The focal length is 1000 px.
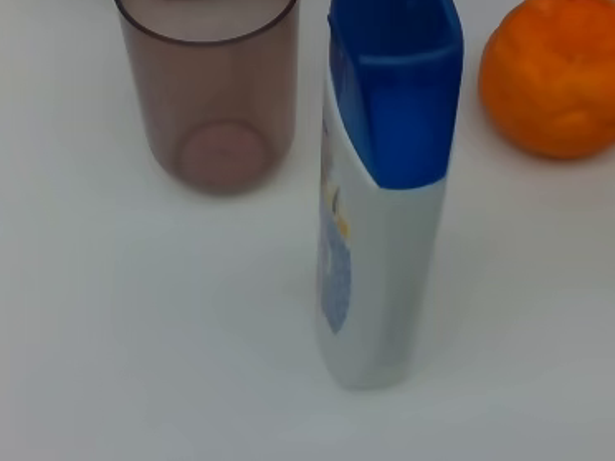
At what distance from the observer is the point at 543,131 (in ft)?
1.394

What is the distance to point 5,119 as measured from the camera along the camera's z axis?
1.504ft

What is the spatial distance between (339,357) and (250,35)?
12.2 cm

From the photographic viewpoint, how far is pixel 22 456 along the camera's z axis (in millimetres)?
368

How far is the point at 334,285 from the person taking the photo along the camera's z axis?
342 mm

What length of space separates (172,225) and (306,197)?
5.9 cm

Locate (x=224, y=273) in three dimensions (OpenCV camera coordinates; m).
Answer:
(-0.035, 0.018, 0.415)

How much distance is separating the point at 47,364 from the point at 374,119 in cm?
19.2

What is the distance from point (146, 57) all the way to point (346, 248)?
111mm

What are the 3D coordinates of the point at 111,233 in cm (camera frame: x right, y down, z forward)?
(-8.3, 0.1, 42.4)

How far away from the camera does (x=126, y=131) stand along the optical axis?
45.6 cm

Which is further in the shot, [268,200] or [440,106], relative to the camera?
[268,200]

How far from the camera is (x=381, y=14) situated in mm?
264

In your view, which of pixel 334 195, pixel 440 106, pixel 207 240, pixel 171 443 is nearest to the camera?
pixel 440 106

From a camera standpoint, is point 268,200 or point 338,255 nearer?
point 338,255

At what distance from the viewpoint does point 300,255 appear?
421 mm

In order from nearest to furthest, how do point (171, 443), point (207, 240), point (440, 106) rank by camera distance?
point (440, 106) → point (171, 443) → point (207, 240)

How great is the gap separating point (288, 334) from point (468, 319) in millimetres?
72

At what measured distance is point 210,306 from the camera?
1.331 ft

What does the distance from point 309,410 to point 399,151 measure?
0.147 m

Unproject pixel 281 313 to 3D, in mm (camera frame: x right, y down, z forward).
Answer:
(-10, 33, 405)

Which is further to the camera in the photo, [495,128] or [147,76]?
[495,128]

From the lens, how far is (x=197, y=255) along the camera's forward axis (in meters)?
0.420
